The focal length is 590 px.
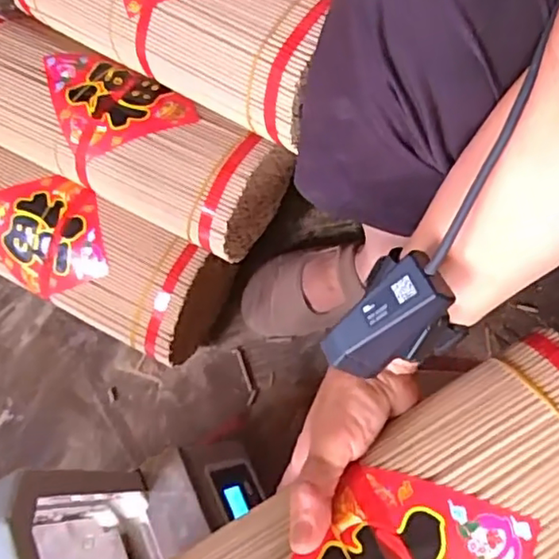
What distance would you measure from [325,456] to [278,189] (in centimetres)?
31.0

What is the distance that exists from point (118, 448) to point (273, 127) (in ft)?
1.200

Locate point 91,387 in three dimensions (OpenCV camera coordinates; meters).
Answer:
(-0.191, 0.108, 0.670)

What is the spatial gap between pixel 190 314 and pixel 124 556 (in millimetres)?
306

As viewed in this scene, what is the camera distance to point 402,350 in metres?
0.308

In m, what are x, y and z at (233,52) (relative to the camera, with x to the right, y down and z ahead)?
(-0.035, -0.173, 0.441)

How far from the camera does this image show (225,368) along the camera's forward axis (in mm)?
661

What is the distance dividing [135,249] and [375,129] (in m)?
0.333

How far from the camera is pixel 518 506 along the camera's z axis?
0.307m

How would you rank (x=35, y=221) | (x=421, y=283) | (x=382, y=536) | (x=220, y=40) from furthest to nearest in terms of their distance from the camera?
(x=35, y=221) → (x=220, y=40) → (x=382, y=536) → (x=421, y=283)

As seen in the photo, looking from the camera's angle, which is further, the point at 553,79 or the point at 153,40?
the point at 153,40

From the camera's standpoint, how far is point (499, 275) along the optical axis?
0.302 m

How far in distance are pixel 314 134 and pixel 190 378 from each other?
13.83 inches

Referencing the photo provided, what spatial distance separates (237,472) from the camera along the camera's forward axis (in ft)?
1.761

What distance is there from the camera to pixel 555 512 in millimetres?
304

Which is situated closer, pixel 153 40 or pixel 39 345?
pixel 153 40

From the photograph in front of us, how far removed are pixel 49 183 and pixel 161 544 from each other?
1.147ft

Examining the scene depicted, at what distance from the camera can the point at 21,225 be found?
0.610 meters

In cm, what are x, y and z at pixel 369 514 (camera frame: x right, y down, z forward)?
(4.9, 12.1, 32.6)

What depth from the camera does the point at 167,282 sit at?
0.570m

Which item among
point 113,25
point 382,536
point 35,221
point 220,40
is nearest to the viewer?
point 382,536

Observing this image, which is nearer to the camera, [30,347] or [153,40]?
[153,40]

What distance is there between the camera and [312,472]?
1.107 feet
